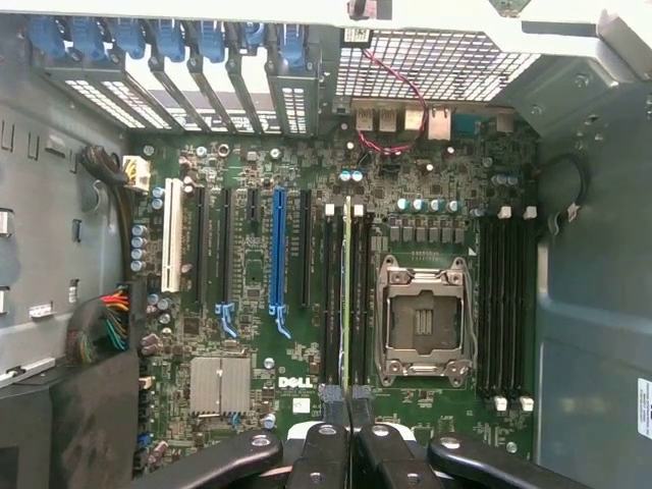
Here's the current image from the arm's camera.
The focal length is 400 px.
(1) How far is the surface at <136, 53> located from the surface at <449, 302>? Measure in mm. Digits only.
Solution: 269
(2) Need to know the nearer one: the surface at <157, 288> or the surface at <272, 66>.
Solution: surface at <272, 66>
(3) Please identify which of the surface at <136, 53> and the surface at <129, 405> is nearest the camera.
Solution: surface at <136, 53>
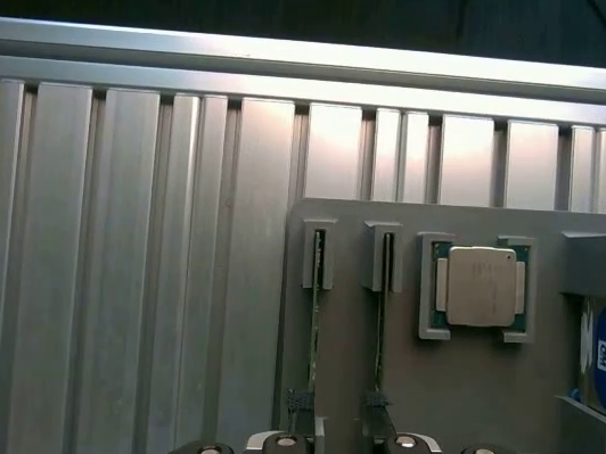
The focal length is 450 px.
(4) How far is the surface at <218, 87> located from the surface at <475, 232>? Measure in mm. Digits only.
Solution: 172
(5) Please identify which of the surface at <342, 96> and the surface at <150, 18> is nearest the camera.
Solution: surface at <342, 96>
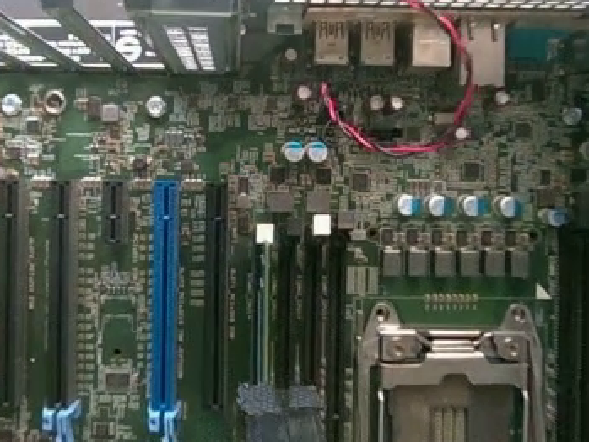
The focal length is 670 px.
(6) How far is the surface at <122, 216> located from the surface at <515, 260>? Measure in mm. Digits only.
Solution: 159
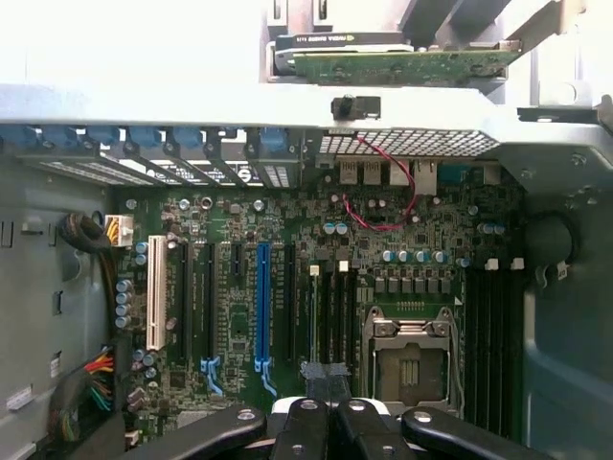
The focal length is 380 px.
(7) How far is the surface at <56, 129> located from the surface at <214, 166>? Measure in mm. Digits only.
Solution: 77
